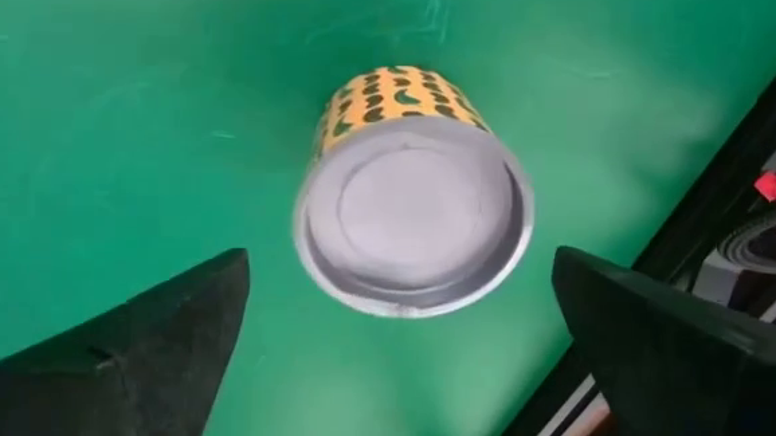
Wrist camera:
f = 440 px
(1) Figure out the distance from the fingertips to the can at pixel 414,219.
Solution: approx 0.013 m
